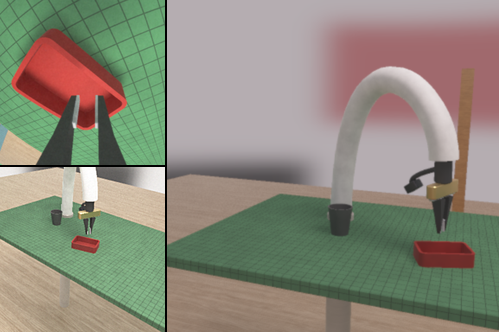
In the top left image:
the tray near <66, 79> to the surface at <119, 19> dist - 10.5 centimeters
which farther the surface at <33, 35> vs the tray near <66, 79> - the tray near <66, 79>
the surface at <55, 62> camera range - 17.3 centimeters
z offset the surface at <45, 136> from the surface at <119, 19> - 15.3 centimeters
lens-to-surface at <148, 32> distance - 14.3 centimeters
